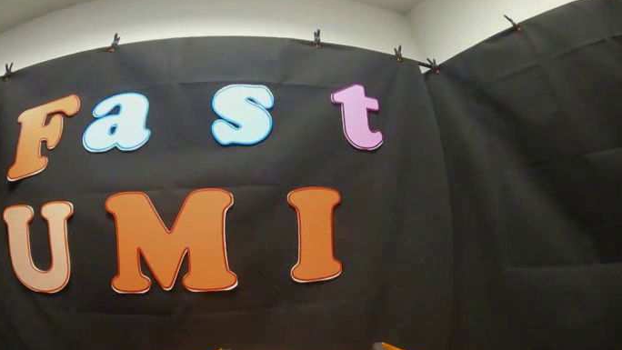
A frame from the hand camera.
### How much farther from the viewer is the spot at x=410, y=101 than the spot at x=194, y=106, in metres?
The gap is 0.230 m.

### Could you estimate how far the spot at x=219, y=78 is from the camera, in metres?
That's 0.985 m.

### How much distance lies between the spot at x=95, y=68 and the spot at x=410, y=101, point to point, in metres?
roughly 1.277 m

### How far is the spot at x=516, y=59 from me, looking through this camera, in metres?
The depth is 0.789 m.

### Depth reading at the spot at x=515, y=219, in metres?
Roughly 0.766 m.

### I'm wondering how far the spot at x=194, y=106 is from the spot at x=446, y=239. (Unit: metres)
My estimate is 1.019 m.

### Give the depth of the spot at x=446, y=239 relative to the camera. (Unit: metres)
The camera is 0.981 m from the spot at x=446, y=239.

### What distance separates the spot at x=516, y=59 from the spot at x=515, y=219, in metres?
approx 0.645 m

